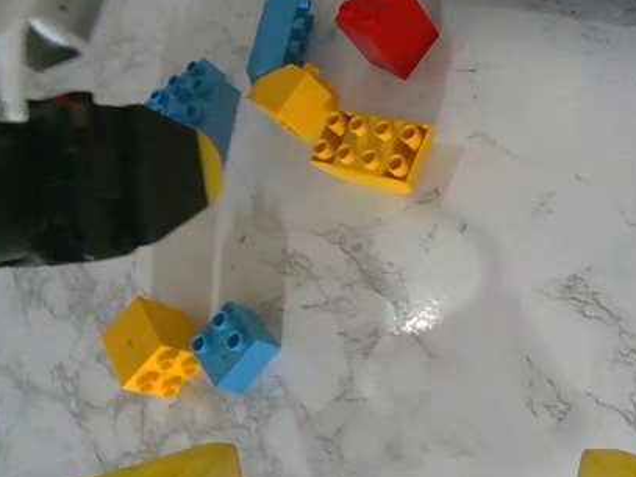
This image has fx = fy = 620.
**Question:** After turning the picture upside down, would the blue brick at (286, 17) end up nearer the bottom edge than the yellow brick at (372, 150)?
**Answer:** yes

**Question:** If the image were displayed upside down on a monitor, which of the blue brick at (286, 17) or the yellow brick at (372, 150) would a viewer see further up the screen?
**Answer:** the yellow brick

